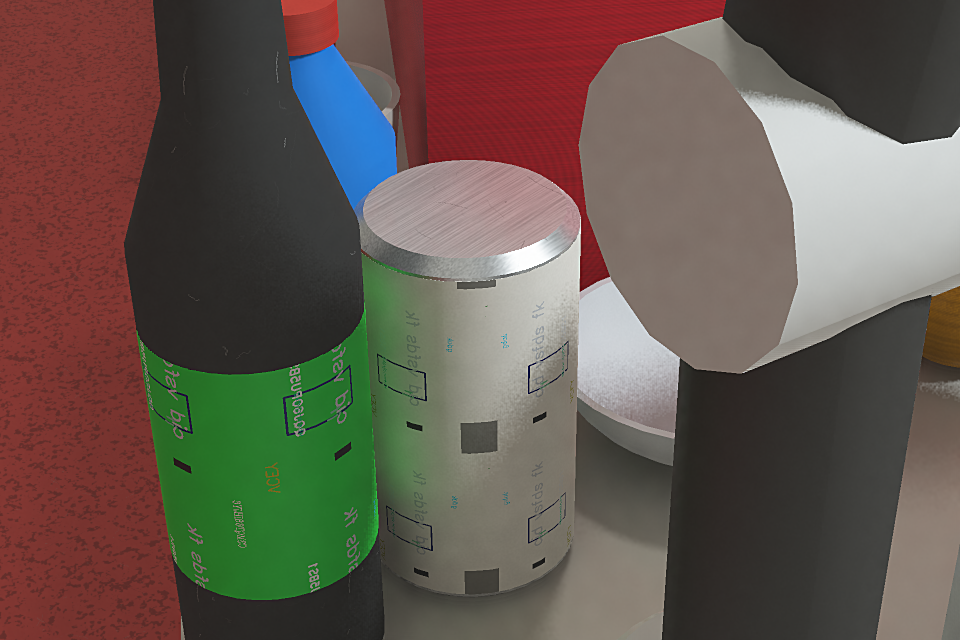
(1) Estimate the camera's range to the spot at 507,199. Report lengths in cm. Answer in JSON.
Solution: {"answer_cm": 45.6}
(2) Tell me how far into the scene the spot at 615,302 sits, measured from the camera. Report lengths in cm. Answer in JSON.
Solution: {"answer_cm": 59.2}
(3) Is the can seen at 472,372 nearer to the camera than the spot at 38,355, or the other way round? Answer in JSON.
Solution: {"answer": "can seen at 472,372"}
(4) distance camera the spot at 139,297
Report lengths in cm. Answer in JSON.
Solution: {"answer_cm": 39.8}
(5) Estimate depth: the spot at 795,171. Report lengths in cm. Answer in JSON.
Solution: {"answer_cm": 28.0}
(6) Tell me how far into the scene the spot at 316,229 sits, measured from the camera. Report lengths in cm. Answer in JSON.
Solution: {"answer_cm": 39.0}
